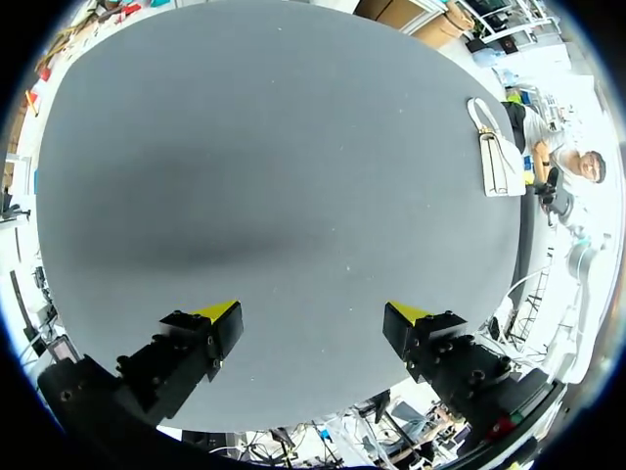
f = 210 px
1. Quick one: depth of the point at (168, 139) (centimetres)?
Roughly 15.8 centimetres.
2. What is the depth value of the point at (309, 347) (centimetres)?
Roughly 23.4 centimetres.
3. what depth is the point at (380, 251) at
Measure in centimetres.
Roughly 24.6 centimetres.
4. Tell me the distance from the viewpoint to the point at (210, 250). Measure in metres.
Roughly 0.187 metres from the viewpoint.
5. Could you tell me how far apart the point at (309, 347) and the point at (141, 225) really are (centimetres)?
The distance is about 24.2 centimetres.
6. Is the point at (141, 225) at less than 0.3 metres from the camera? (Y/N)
Y.
